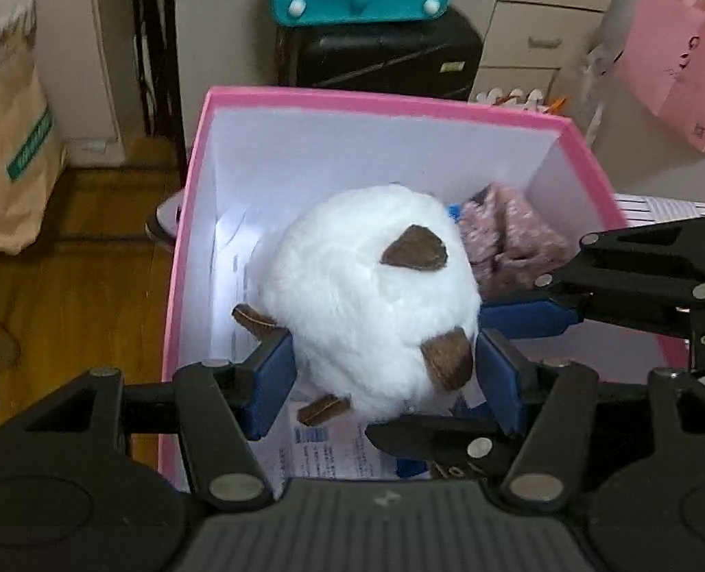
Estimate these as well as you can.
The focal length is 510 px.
> Which object lies further away from the lens, the surface at (633,190) or the surface at (214,143)?
the surface at (633,190)
> Let me check the distance from the surface at (595,289) to the surface at (127,290). I need it in centimeters.
102.5 cm
> Estimate the distance between the camera and the surface at (127,290). I need it in centimeters.
102.1 cm
> What's the depth to the surface at (595,289), in centimeters?
16.4 cm
> From this vantage point, how far off is the surface at (636,10), in centimeters?
87.1 cm
> Say whether the surface at (35,194) sits closer to the lens than the surface at (305,342) does.
no
> Quick check: how far is the surface at (305,342) from the surface at (633,190), in centimeters?
121.8 cm
